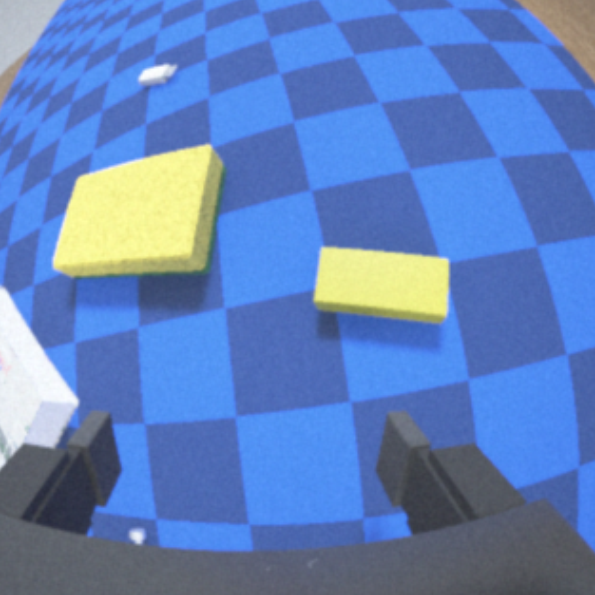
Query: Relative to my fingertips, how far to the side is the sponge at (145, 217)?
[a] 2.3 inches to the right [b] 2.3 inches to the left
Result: [b]
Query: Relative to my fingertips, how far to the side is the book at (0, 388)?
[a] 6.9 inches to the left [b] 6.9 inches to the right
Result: [a]
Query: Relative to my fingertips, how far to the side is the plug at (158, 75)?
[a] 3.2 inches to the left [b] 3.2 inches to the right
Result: [a]
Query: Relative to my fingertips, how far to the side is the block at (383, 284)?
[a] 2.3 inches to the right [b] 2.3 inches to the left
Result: [a]
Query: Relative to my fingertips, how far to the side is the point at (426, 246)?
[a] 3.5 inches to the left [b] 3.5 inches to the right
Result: [b]
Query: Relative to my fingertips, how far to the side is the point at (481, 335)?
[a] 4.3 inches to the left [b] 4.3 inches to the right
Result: [b]
